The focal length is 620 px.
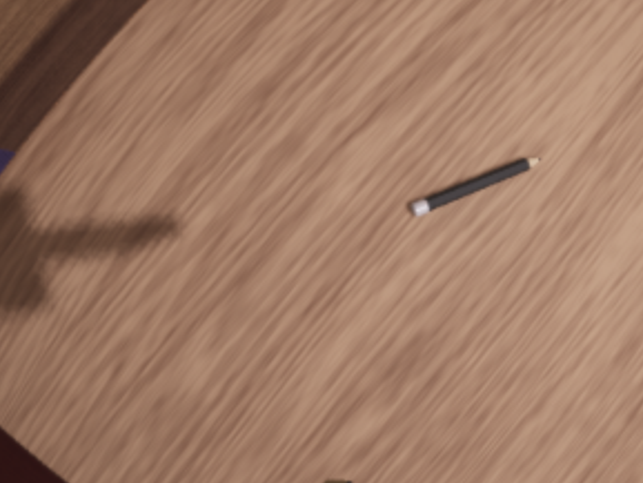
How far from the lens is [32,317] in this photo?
367 mm

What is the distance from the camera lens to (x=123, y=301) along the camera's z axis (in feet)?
1.221

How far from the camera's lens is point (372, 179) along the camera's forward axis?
1.253ft

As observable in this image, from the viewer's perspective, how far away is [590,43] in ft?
1.279

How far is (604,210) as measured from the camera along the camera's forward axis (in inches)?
15.67

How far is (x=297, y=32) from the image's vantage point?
37.2 centimetres

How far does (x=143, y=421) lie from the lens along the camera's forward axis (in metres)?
0.377

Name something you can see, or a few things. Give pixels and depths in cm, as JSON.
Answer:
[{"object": "pencil", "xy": [472, 185], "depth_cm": 38.0}]
